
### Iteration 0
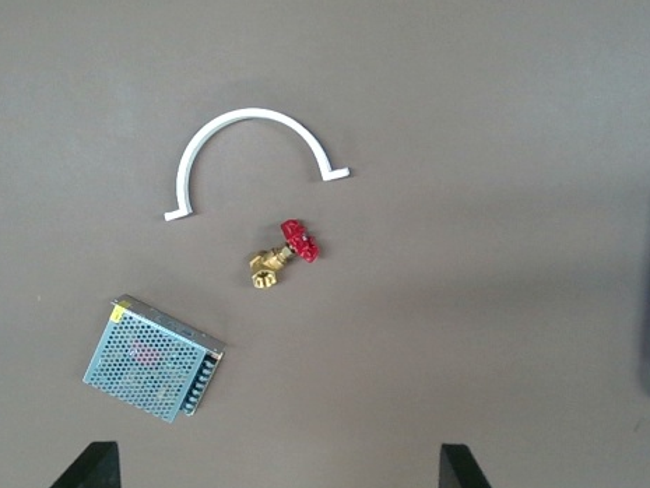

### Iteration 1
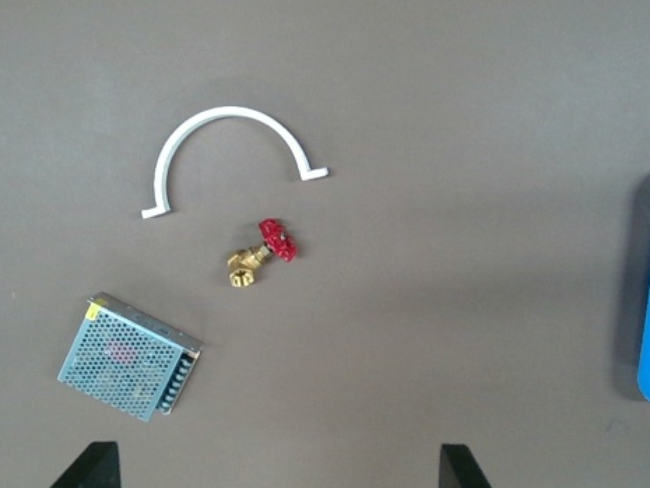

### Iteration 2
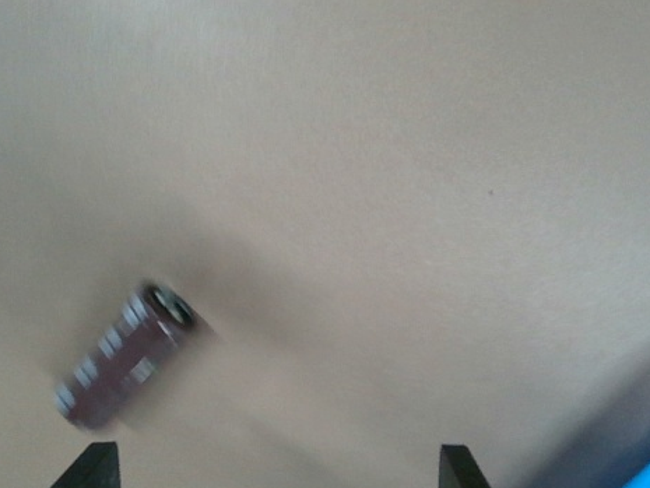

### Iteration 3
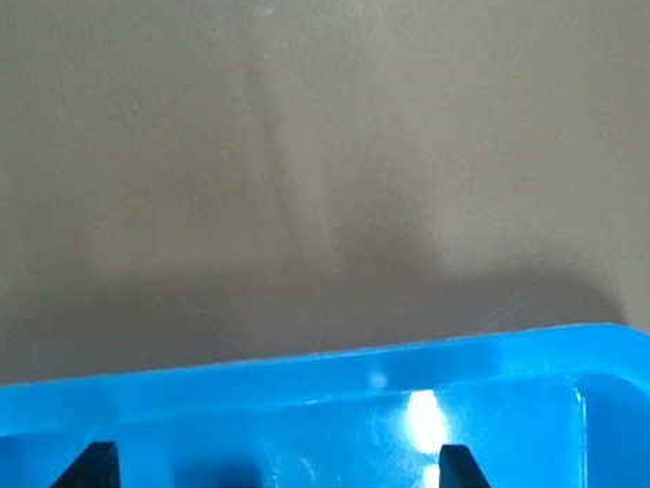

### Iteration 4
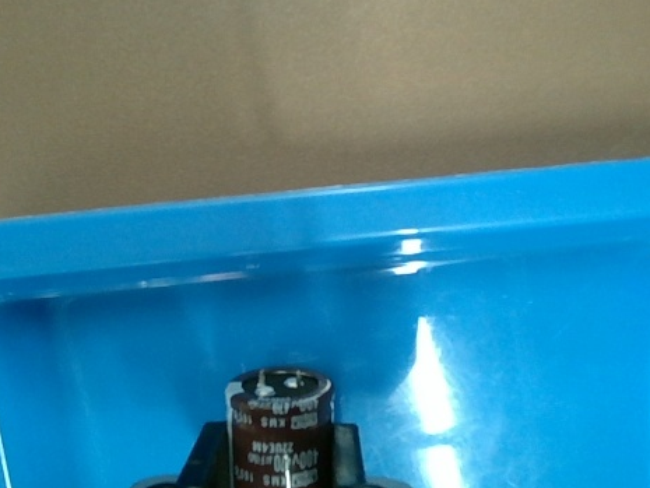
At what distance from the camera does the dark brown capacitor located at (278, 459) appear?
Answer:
13.6 cm
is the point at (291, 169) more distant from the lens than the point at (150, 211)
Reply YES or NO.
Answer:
YES
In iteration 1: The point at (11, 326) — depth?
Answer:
60.5 cm
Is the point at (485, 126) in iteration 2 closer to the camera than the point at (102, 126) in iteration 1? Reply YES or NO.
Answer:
YES
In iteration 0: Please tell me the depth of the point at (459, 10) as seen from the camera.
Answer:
56.4 cm
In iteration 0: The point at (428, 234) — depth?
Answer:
59.5 cm
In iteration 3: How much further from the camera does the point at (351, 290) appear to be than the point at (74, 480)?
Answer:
5.7 cm
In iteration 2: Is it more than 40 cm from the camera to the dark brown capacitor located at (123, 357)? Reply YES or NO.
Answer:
NO
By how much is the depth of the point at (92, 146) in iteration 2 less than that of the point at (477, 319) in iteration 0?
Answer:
37.9 cm
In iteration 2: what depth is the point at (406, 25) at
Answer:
22.4 cm
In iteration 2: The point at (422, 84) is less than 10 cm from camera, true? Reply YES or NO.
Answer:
NO
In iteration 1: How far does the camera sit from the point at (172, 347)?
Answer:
57.6 cm
